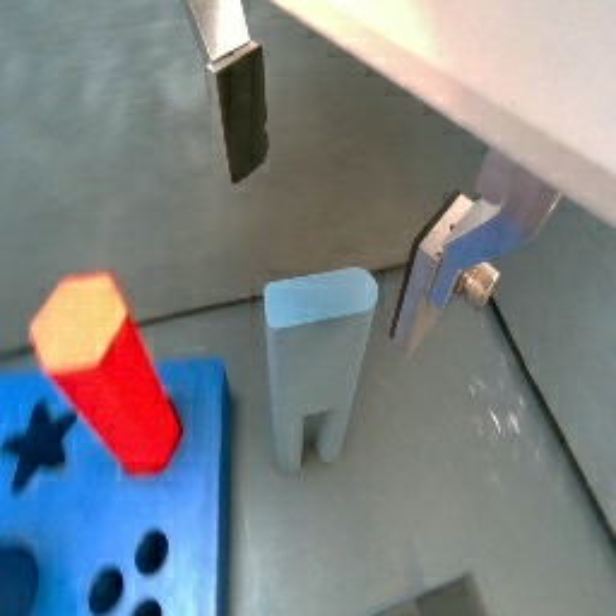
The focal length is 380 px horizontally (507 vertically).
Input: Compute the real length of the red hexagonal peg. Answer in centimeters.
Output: 10.4 cm
